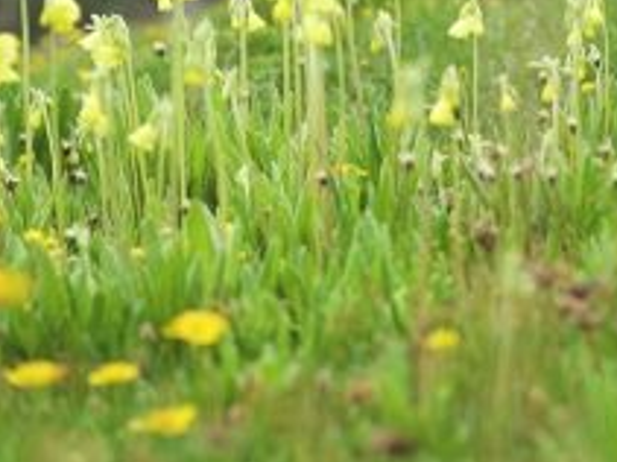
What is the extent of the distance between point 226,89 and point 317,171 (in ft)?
4.77

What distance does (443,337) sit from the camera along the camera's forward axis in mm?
4468

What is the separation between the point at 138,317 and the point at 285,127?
2078 mm

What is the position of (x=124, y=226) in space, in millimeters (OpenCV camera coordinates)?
(-623, -16, 5975)

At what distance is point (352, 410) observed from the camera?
4.35m

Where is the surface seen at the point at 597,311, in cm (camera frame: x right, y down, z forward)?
(76, 21, 464)

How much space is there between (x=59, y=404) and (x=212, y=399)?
1.54 ft

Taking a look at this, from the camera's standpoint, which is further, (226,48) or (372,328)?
(226,48)

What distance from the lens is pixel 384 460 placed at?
4128 millimetres

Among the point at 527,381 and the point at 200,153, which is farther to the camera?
the point at 200,153

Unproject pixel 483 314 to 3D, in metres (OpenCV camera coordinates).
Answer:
(0.46, 0.22, 4.58)

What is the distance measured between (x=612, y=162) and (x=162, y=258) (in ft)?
5.72

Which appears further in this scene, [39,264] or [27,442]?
[39,264]

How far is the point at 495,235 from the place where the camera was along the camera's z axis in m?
5.32

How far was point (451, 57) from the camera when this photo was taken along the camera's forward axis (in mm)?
11651

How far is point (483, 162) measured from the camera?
18.6 feet

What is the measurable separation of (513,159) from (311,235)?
721mm

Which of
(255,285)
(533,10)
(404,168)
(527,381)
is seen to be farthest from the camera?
(533,10)

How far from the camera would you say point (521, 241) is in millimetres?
5499

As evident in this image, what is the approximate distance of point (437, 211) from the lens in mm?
6014

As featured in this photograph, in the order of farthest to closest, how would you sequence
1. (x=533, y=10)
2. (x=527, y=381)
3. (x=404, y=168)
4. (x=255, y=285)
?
1. (x=533, y=10)
2. (x=404, y=168)
3. (x=255, y=285)
4. (x=527, y=381)

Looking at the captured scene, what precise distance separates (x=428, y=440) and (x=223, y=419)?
22.9 inches

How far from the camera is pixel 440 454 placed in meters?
4.10
